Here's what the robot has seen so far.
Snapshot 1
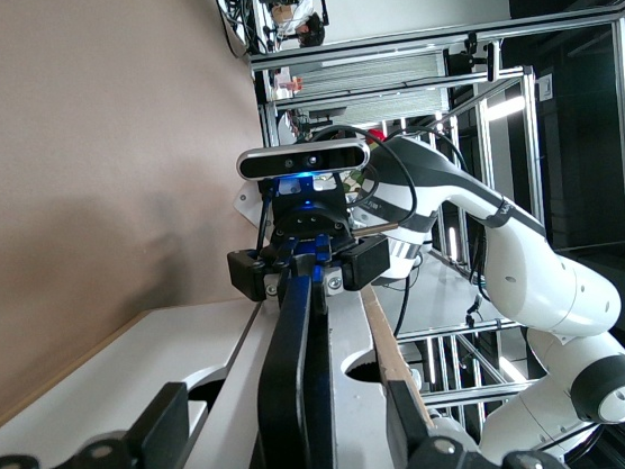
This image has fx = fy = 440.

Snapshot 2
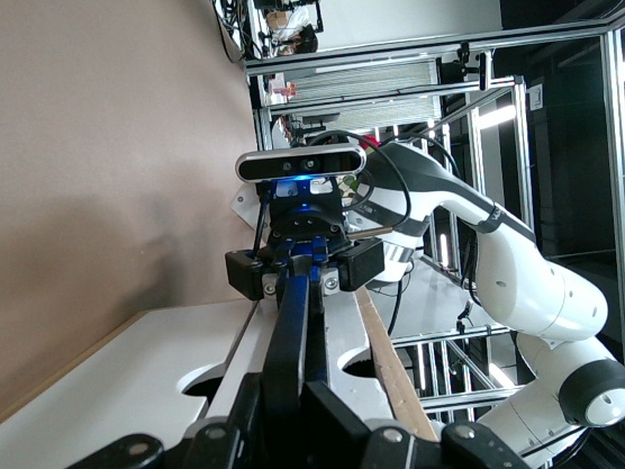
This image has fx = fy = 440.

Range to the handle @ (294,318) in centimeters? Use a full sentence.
From the viewpoint of this photo, the handle @ (294,318) is 18.7 cm away.
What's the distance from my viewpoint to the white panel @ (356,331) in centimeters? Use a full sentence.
Seen from the camera, the white panel @ (356,331) lies at a depth of 26.0 cm.
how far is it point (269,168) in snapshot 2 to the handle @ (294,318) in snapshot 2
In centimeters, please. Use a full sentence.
Point (269,168) in snapshot 2 and the handle @ (294,318) in snapshot 2 are 19.2 cm apart.
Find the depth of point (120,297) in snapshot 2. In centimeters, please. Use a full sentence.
Measured from the camera, point (120,297) in snapshot 2 is 37.0 cm away.
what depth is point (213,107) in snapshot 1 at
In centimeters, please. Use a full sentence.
Relative to the camera, point (213,107) in snapshot 1 sits at a depth of 79.0 cm.
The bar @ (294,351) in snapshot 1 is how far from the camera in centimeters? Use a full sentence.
The depth of the bar @ (294,351) in snapshot 1 is 15.7 cm.
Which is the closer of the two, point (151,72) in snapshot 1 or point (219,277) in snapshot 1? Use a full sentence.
Between point (151,72) in snapshot 1 and point (219,277) in snapshot 1, the one that comes first in depth is point (151,72) in snapshot 1.
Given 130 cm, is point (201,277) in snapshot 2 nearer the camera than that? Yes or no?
Yes.
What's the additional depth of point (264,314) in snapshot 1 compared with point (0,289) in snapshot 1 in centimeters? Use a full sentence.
Relative to point (0,289) in snapshot 1, point (264,314) in snapshot 1 is further back by 9.8 cm.
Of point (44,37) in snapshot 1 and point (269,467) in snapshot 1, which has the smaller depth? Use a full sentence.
Of point (269,467) in snapshot 1 and point (44,37) in snapshot 1, the one nearer the lens is point (269,467) in snapshot 1.
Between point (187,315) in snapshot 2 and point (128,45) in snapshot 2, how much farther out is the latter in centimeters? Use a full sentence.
The offset in depth of point (128,45) in snapshot 2 relative to point (187,315) in snapshot 2 is 9.0 cm.
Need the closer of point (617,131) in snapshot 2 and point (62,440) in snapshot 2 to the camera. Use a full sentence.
Between point (617,131) in snapshot 2 and point (62,440) in snapshot 2, the one closer to the camera is point (62,440) in snapshot 2.
